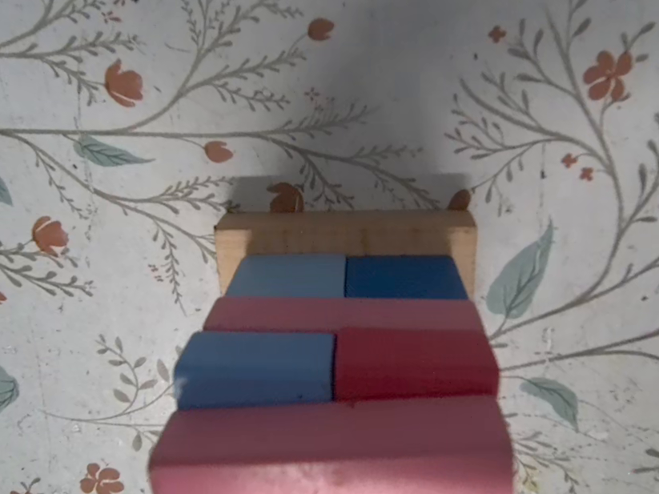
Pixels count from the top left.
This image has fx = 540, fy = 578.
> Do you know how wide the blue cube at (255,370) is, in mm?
Best guess: 14 millimetres.
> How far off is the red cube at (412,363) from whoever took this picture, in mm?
Roughly 99 millimetres from the viewpoint.
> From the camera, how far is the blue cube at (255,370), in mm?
Somewhere near 100 millimetres.
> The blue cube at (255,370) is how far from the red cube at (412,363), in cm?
They're about 2.9 centimetres apart.
